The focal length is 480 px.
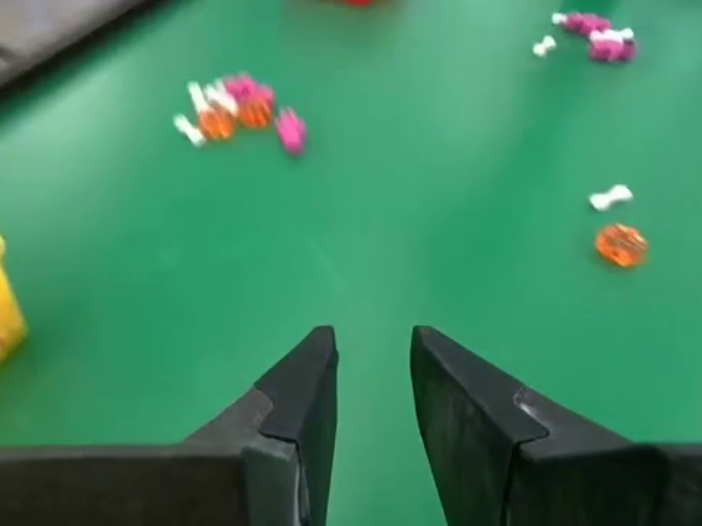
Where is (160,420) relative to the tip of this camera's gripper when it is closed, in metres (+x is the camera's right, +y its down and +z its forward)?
(-0.084, 0.045, 0.081)

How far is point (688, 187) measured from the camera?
298mm

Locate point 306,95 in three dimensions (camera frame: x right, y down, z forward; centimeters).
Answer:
(-3.3, -12.3, 34.7)

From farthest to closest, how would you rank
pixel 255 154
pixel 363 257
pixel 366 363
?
pixel 255 154
pixel 363 257
pixel 366 363

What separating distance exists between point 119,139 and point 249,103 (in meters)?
0.090

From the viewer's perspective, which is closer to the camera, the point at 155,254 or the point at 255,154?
the point at 155,254

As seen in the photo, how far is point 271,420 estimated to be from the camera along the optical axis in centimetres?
6.4

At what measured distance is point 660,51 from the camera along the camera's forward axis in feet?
1.338

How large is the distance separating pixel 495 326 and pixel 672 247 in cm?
12.0

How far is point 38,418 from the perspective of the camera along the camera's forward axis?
0.617 feet

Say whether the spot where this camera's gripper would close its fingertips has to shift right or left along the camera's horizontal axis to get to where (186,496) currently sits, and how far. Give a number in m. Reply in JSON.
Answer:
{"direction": "left", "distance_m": 0.018}

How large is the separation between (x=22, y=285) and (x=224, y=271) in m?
0.102

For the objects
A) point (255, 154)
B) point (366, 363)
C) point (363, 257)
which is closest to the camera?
point (366, 363)

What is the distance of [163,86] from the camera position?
0.350m

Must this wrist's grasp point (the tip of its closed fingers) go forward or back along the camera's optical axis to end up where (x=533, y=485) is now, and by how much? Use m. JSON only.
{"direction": "back", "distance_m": 0.055}

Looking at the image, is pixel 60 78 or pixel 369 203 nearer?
pixel 369 203

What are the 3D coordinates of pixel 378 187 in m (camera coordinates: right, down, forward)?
(0.016, -0.045, 0.287)

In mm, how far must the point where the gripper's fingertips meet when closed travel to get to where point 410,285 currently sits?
134

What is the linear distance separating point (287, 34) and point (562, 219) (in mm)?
279

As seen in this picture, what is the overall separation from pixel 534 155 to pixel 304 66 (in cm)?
18.8

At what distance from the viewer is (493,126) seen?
33.2cm

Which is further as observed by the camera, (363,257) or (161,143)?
(161,143)

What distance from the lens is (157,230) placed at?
258 millimetres

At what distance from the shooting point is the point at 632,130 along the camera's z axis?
333 mm

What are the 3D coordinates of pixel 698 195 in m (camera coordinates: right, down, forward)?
(0.209, -0.041, 0.293)

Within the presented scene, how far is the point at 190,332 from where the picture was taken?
218mm

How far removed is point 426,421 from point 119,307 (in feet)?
0.603
